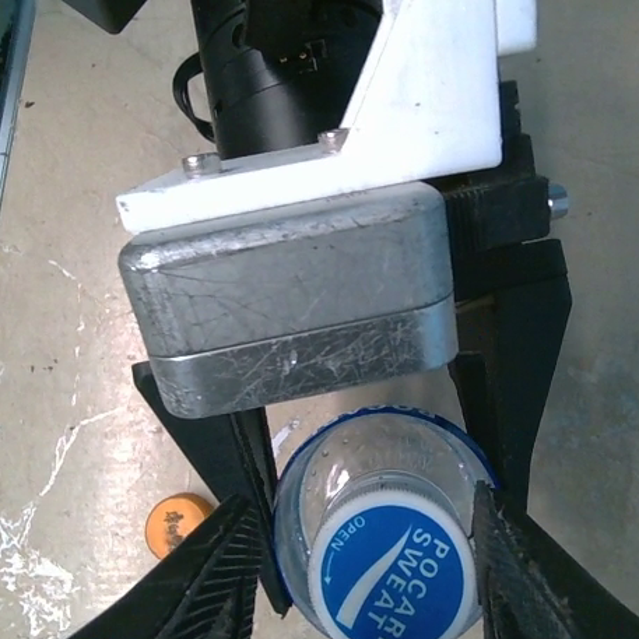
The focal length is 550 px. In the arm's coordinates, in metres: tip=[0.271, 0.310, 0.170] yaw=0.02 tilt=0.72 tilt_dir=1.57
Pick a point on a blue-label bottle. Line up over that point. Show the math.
Blue-label bottle: pixel (329, 483)
Where the gripper would land: (363, 517)
Offset right in the picture ≈ -0.008 m
Offset up in the picture ≈ 0.005 m
Picture right, in the arm's axes = (cos(yaw), sin(yaw)) = (cos(0.02), sin(0.02)) = (1.000, 0.020)
Picture up, in the arm's axes = (-sin(yaw), cos(yaw)) = (-0.020, 1.000)
Move = offset right × picture right + offset up × picture up = -0.008 × (1.000, 0.020) + 0.005 × (-0.020, 1.000) = (-0.008, 0.005) m
Goal = tip + move = (0.271, 0.310) + (-0.008, 0.005) = (0.263, 0.315) m
Length of the move = √((-0.008)² + 0.005²) = 0.009 m
Lined up before moving (within 0.02 m)? 0.009 < 0.02, so yes
